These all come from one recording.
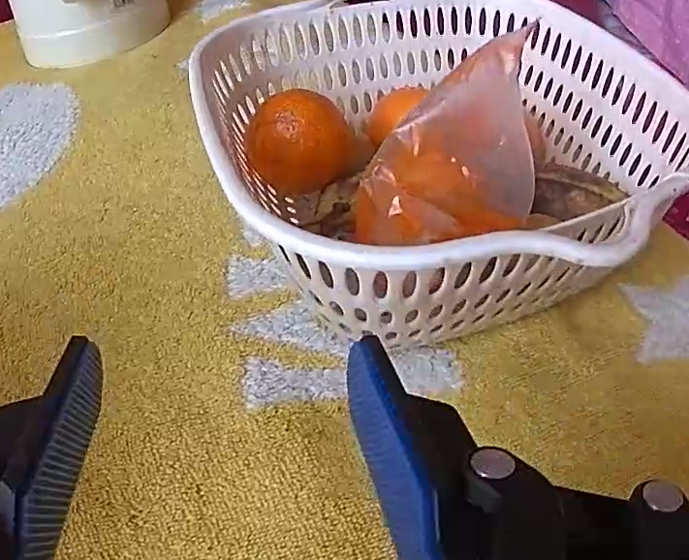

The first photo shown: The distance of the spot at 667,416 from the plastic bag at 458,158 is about 11.1 cm.
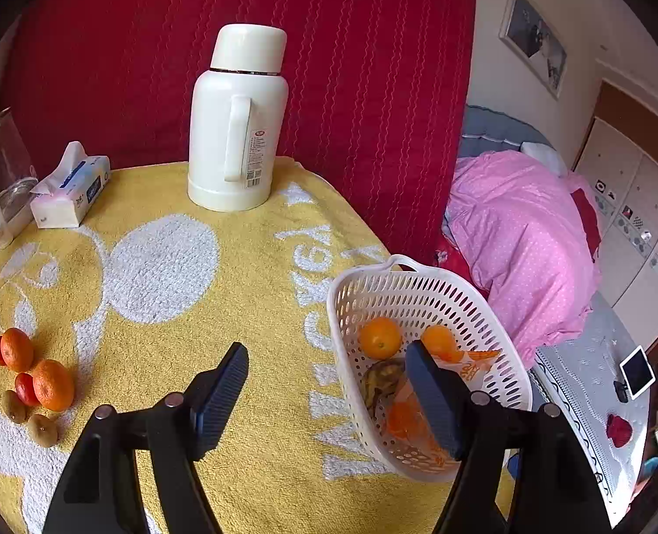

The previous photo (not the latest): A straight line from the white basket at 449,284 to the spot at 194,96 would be 10.3 cm long.
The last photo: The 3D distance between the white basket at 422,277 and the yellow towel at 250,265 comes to 17.2 cm.
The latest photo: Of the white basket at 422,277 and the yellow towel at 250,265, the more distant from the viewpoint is the yellow towel.
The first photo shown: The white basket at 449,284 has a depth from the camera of 14.8 cm.
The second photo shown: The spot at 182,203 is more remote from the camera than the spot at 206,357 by 13.1 cm.
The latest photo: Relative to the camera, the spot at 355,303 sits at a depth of 21.7 cm.
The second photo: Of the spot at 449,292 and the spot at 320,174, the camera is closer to the spot at 449,292.
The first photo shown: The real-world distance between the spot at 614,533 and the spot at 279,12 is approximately 22.8 cm.
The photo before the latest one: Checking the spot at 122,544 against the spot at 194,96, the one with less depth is the spot at 122,544.
